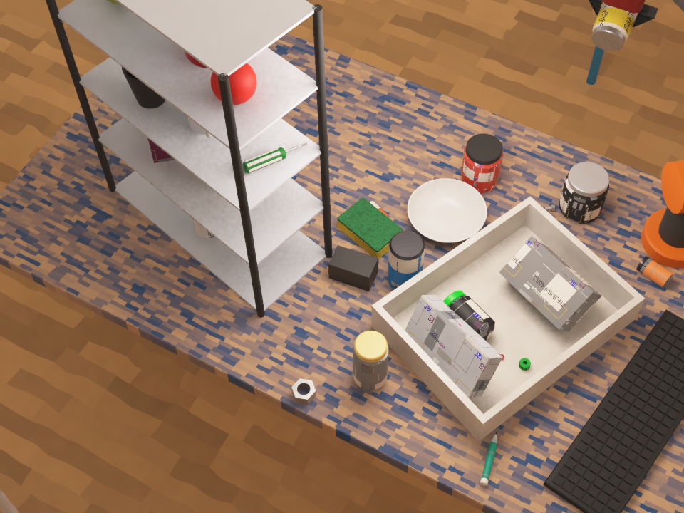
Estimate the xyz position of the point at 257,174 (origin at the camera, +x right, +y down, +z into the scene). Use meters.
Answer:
(-0.142, -0.138, 1.709)

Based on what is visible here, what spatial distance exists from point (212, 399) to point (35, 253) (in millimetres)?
710

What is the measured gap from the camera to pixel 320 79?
62.41 inches

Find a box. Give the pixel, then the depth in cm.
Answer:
(353, 268), 192.9 cm

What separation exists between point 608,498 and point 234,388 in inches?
44.60

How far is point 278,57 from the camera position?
164.0 centimetres

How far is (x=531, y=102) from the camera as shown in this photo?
3098mm

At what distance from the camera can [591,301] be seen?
1.857 metres

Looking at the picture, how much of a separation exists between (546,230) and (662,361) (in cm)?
33.4

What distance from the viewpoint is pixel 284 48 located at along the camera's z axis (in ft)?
7.637

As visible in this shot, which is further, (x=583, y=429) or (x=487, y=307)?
(x=487, y=307)

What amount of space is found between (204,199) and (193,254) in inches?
6.52

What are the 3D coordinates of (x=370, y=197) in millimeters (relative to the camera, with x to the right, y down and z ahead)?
(58, -121, 2085)

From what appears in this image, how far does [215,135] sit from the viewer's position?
1550 mm

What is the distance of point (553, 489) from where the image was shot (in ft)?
5.650

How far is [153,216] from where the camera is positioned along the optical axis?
6.761ft

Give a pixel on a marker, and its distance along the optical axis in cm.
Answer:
(489, 461), 174.8 cm

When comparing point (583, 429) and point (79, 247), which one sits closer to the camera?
point (583, 429)

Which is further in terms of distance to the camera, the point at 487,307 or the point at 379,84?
the point at 379,84
